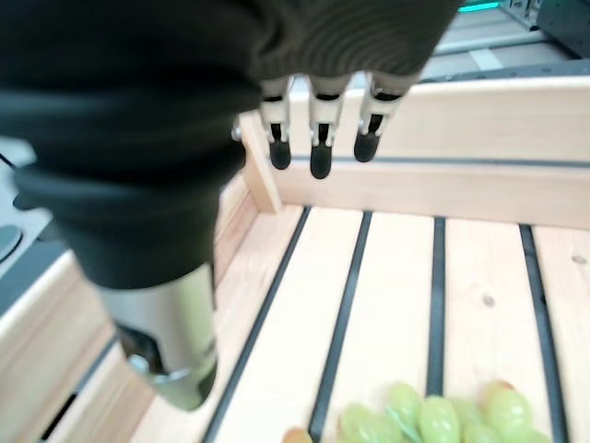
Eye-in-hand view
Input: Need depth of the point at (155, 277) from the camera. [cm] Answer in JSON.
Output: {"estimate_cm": 6.0}
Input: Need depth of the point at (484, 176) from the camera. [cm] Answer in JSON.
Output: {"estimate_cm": 25.3}
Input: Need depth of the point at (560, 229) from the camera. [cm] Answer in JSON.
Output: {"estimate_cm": 26.0}
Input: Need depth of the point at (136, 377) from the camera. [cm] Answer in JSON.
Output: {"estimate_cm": 22.3}
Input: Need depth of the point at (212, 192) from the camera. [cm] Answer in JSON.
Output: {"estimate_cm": 5.8}
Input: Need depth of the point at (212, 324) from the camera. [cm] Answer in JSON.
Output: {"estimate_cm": 7.8}
